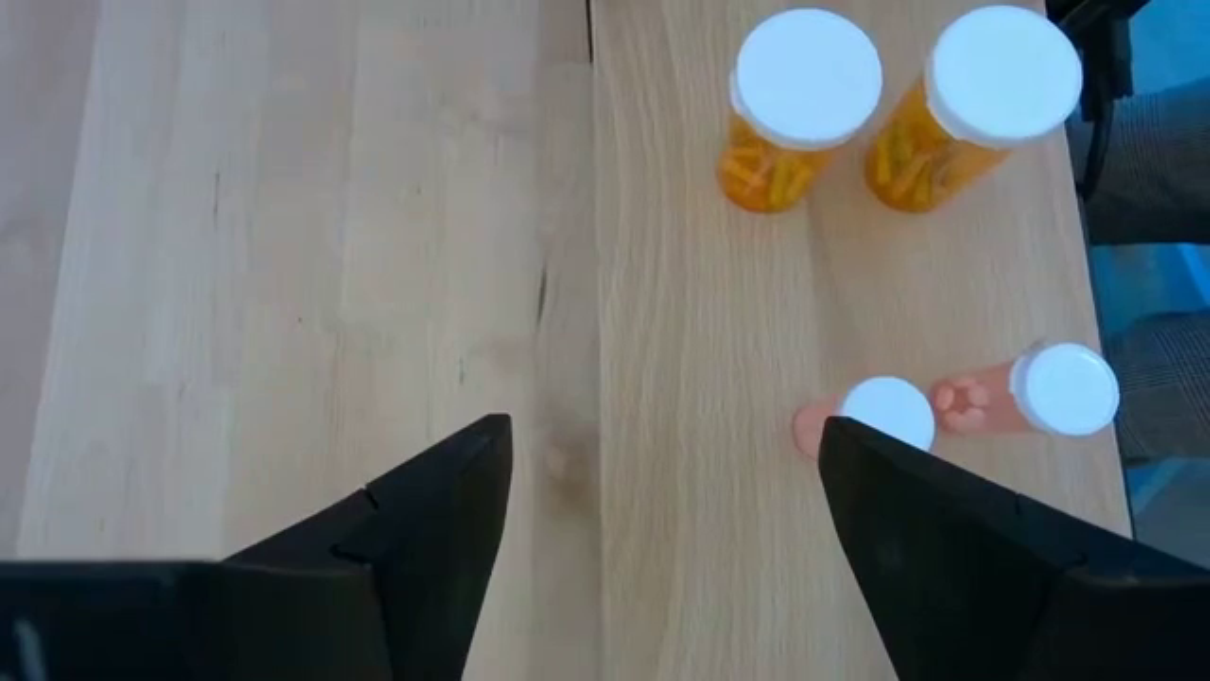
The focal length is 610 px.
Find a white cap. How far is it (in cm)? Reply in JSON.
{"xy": [808, 67], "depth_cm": 18.8}
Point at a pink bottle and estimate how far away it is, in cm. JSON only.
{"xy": [1048, 394], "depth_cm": 17.3}
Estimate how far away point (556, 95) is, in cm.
31.1
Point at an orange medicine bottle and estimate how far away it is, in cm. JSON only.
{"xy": [993, 95], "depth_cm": 18.4}
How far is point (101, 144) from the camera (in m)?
0.312
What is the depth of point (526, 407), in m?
0.284
